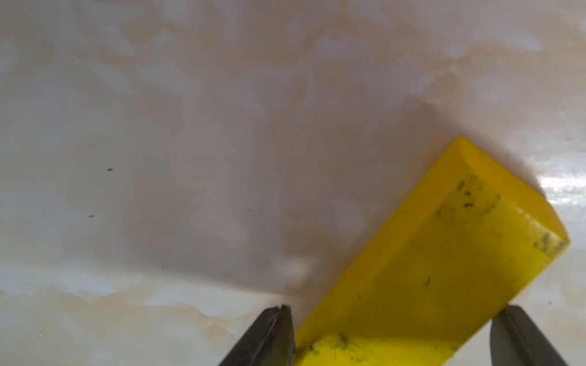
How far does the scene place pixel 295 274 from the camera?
0.111 m

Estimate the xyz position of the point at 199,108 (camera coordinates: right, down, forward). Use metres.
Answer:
(-0.020, -0.016, 0.093)

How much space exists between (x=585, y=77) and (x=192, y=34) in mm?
83

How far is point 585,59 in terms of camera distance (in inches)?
2.58

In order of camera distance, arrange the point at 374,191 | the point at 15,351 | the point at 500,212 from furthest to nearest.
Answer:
the point at 15,351 → the point at 374,191 → the point at 500,212

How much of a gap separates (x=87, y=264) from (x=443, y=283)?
0.095 meters

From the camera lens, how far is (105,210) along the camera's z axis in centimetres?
11.4

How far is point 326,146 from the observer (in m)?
0.090

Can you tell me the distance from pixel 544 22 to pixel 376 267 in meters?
0.060

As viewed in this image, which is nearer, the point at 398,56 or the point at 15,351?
the point at 398,56

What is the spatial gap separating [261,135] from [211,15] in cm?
2.6

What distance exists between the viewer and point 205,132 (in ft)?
0.313

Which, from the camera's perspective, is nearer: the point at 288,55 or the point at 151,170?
the point at 288,55

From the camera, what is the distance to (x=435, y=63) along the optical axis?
74 millimetres

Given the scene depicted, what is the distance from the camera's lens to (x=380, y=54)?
0.249 feet

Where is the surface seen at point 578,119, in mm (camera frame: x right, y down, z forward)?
(61, -12, 72)

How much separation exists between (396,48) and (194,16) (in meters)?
0.042

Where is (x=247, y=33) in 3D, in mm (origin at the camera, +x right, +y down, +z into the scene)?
(-9, -29, 81)

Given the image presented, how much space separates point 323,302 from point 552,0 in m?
0.088

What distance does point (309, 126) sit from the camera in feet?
0.290

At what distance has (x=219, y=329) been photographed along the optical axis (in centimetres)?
12.7

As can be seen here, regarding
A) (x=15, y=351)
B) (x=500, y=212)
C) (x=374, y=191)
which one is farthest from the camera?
(x=15, y=351)

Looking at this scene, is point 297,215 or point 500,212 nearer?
point 500,212
